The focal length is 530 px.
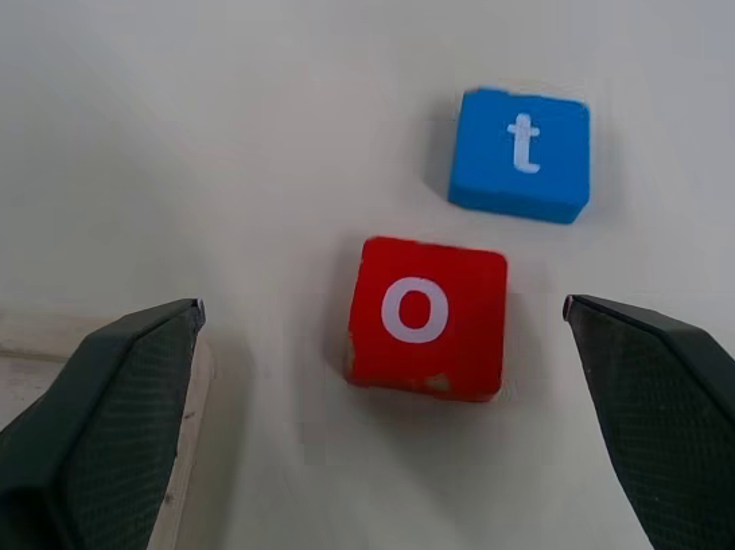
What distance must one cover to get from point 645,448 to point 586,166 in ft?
0.241

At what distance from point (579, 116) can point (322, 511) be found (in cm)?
11.2

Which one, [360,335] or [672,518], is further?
[360,335]

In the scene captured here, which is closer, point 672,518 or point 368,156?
point 672,518

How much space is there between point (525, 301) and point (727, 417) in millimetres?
67

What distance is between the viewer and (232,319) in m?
0.127

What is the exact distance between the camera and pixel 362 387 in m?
0.120

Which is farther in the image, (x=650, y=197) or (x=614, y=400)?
(x=650, y=197)

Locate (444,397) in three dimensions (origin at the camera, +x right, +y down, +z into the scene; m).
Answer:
(0.017, 0.026, 0.114)

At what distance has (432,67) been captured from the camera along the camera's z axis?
0.157 meters

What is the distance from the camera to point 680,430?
0.070 metres

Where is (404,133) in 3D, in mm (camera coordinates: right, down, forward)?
(10, -39, 148)

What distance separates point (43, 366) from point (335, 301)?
0.222 feet

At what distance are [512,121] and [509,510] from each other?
9.1 cm

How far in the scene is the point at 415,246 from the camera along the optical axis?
0.120 meters

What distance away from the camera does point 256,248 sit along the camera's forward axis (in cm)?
13.4

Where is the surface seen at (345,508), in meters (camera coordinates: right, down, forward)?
(-0.005, 0.049, 0.112)

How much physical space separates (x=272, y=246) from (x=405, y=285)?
0.038 m

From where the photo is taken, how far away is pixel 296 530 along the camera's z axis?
0.361 ft

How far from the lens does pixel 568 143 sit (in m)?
0.130

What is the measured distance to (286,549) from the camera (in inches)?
4.28
